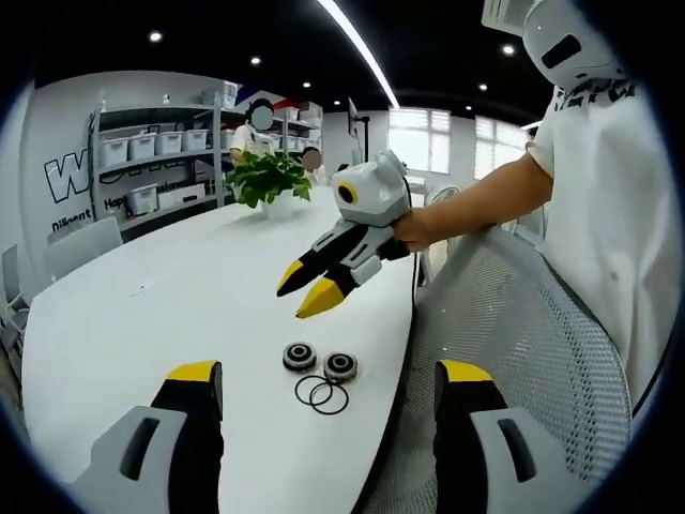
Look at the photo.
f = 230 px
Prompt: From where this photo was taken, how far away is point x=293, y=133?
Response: 401.6 centimeters

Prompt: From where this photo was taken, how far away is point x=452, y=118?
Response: 443.4 centimeters

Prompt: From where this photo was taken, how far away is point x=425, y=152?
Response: 506.9 centimeters

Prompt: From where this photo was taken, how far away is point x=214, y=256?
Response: 58.5 centimeters

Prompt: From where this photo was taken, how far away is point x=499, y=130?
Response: 402.3 centimeters

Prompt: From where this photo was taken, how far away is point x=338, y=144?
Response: 550.2 centimeters

